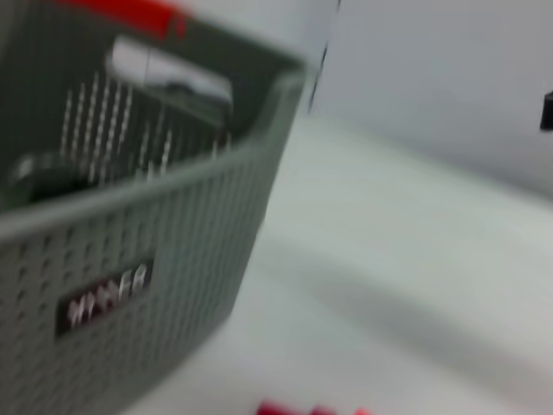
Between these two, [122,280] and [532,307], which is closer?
[122,280]

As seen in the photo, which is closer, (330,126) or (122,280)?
(122,280)

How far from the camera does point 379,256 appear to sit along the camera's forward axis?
609 millimetres

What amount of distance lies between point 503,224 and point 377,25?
349mm

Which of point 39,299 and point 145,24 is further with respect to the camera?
point 145,24

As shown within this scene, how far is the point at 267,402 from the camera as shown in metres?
0.397

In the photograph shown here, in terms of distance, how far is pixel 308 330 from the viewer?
1.556 feet

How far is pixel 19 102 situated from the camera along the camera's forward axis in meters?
0.505

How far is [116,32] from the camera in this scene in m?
0.477

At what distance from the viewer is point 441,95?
36.35 inches

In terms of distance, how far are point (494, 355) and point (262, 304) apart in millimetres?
186

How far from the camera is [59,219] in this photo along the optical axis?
238mm

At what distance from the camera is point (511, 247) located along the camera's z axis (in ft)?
2.328

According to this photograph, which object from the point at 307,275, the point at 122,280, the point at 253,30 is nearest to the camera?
the point at 122,280

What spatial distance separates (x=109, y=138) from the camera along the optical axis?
504mm

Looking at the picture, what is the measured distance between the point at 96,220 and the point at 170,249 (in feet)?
0.215

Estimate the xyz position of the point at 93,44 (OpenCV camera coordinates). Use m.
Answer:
(-0.134, -0.119, 0.488)

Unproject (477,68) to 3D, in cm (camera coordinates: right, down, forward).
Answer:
(27.2, -18.9, 89.2)

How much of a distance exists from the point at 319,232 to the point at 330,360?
7.64 inches

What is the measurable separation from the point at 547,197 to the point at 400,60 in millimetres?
280

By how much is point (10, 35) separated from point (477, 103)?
63.2 centimetres

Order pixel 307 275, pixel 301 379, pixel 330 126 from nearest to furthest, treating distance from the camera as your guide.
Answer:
pixel 301 379 → pixel 307 275 → pixel 330 126

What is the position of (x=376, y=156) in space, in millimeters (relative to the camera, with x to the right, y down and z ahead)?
(135, -69, 879)
